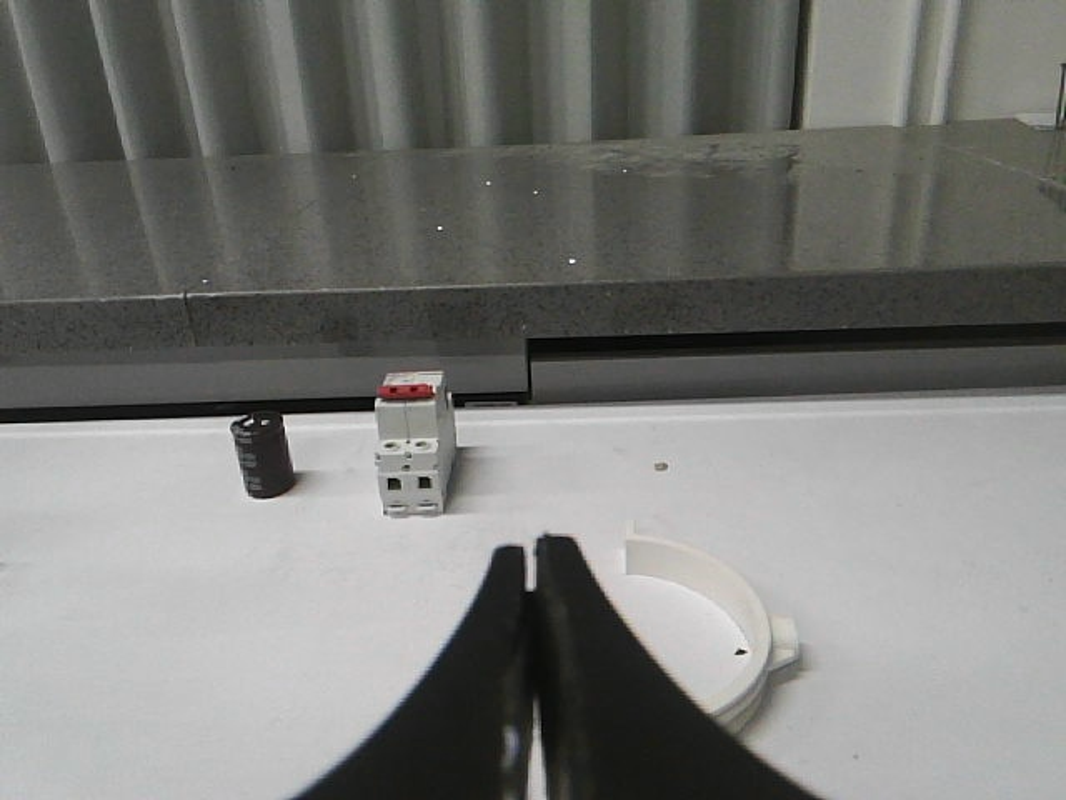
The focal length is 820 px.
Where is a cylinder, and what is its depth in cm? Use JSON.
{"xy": [264, 454], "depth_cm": 48.9}
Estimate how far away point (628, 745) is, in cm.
6.7
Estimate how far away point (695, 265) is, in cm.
55.7
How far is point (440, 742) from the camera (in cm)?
6.8
